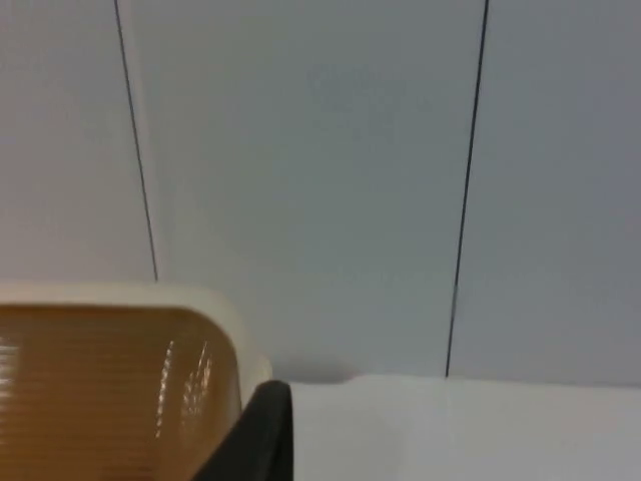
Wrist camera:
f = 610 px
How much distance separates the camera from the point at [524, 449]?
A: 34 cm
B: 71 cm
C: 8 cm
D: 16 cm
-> B
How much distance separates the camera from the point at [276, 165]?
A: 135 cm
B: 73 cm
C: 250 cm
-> B
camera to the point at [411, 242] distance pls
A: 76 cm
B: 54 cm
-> A
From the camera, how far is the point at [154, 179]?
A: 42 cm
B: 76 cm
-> B
